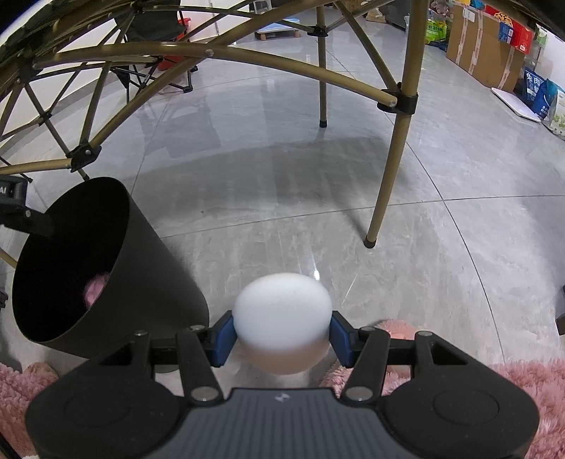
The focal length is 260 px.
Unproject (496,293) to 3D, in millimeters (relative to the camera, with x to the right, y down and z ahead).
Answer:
(461, 82, 429)

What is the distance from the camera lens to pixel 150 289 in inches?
10.09

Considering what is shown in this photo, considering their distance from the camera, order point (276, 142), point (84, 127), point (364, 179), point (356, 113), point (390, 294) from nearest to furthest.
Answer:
point (84, 127) < point (390, 294) < point (364, 179) < point (276, 142) < point (356, 113)

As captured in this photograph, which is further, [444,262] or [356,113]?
[356,113]

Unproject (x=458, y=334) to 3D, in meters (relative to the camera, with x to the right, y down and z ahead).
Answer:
(0.330, 0.149, 0.400)

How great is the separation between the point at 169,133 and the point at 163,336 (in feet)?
2.421

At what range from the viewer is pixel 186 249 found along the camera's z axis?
0.530 metres

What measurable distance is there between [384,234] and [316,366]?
296 millimetres

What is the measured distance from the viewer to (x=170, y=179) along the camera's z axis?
2.121ft

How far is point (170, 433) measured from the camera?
0.132 feet

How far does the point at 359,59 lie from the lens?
3.443ft

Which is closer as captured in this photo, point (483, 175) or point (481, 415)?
point (481, 415)

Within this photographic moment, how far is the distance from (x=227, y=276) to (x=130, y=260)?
283mm

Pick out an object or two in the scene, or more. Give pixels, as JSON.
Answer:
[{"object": "cloth", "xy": [95, 288]}]

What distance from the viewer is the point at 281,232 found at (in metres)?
0.534

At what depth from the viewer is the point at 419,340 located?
8.1 cm

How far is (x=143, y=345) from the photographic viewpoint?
7.7 cm

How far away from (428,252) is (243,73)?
3.558ft
